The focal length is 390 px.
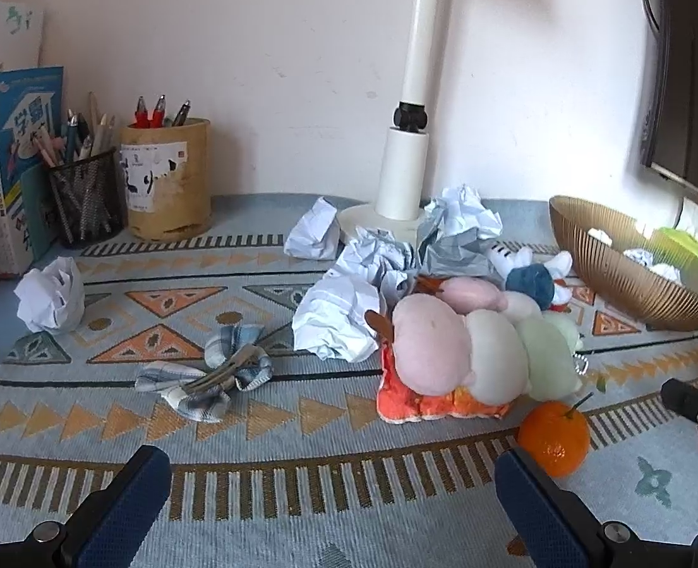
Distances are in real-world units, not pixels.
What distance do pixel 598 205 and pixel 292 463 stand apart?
53.0cm

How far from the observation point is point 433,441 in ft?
0.609

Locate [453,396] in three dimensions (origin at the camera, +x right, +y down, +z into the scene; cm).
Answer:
(5.7, 5.9, 19.6)

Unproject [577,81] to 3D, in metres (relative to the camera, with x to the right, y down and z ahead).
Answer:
(0.337, -0.313, 0.449)

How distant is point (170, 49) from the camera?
0.352 m

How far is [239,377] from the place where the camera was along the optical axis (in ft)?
0.649

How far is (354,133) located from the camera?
0.449 m

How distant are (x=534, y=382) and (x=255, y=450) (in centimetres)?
14.7

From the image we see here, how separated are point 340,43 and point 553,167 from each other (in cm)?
35.2

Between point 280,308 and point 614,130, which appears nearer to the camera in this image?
point 280,308

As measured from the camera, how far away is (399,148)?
392 millimetres

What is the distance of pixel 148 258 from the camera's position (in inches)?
13.16

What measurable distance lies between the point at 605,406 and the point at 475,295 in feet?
0.414

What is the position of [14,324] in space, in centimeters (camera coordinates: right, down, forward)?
(-26.6, 2.2, 22.5)

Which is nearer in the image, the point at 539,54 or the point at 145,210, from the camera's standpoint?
the point at 145,210

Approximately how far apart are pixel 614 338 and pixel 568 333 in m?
0.113

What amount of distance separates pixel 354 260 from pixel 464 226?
3.25 inches

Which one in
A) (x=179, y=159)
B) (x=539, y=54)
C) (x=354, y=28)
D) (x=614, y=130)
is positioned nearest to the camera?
(x=179, y=159)

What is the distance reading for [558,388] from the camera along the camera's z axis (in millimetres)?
183

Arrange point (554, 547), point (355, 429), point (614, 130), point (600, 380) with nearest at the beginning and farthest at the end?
point (554, 547), point (355, 429), point (600, 380), point (614, 130)

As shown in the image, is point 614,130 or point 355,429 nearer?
point 355,429

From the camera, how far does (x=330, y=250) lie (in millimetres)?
348

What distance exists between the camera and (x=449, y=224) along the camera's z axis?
26.6 centimetres
